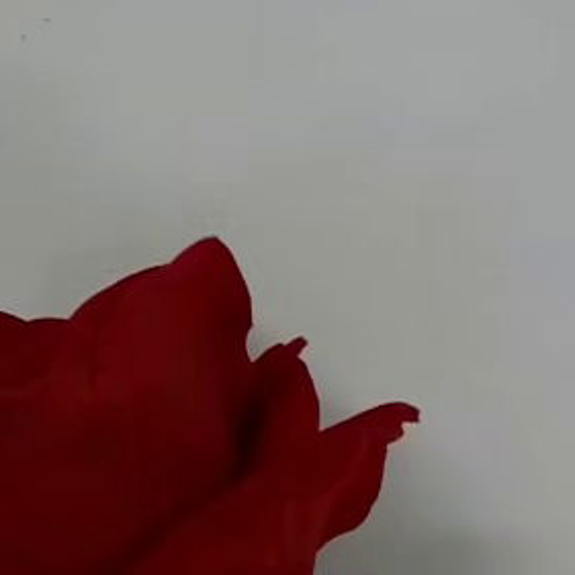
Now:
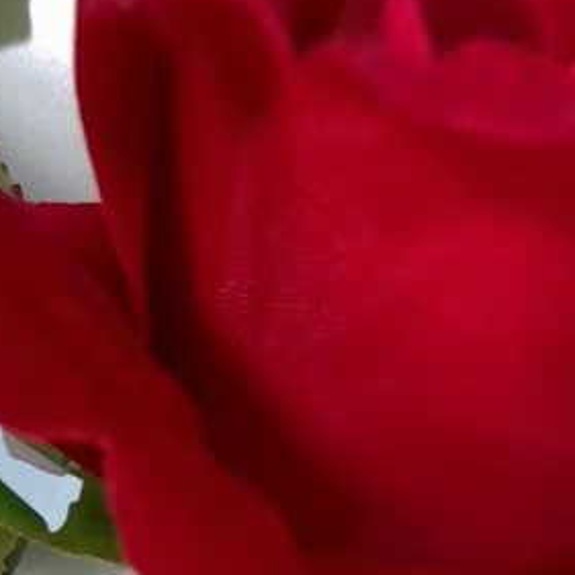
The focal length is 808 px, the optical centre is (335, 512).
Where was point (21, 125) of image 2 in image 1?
out of view
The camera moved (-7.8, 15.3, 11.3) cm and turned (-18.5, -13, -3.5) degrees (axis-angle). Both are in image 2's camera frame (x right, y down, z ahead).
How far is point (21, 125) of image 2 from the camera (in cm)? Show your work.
In image 1: out of view, so can't triangulate
Depth by eye ≈ 10.2 cm
